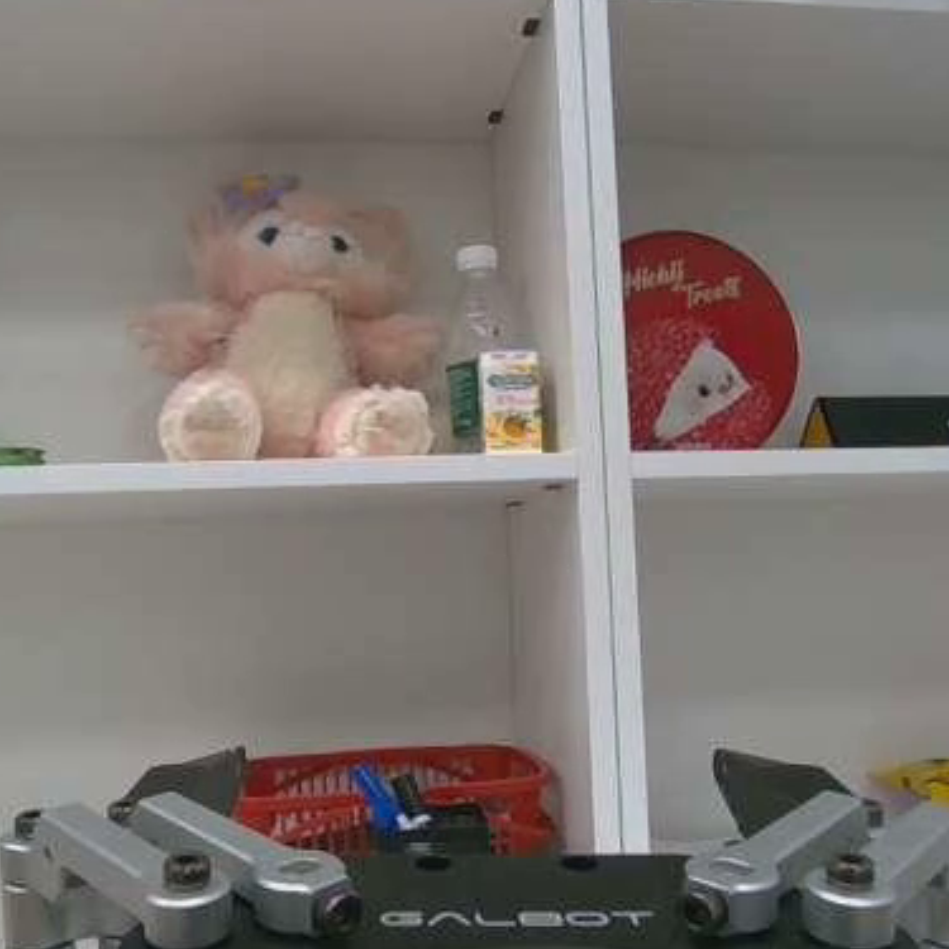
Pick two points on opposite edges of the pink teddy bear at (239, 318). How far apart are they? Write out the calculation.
Real size ≈ 21.2 cm
Edges: (135, 321), (410, 314)
Size in pixels = √((410 - 135)² + (321 - 314)²) = 275 px
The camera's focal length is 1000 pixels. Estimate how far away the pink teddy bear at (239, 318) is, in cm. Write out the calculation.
Depth = focal length · real size / size in pixels = 1000 · 21.2 / 275 = 77.1 cm
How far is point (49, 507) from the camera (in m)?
0.68
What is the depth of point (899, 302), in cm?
94.7
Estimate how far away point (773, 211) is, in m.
0.93
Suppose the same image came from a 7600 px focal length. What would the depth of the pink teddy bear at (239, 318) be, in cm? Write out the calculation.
Depth = focal length · real size / size in pixels = 7600 · 21.2 / 275 = 585.9 cm
